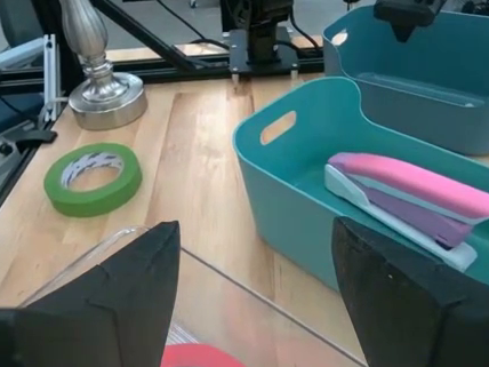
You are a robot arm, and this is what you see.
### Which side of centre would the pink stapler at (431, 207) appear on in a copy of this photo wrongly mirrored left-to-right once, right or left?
left

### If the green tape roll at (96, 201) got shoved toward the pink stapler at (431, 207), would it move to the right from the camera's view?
yes

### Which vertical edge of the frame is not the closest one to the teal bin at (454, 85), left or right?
left

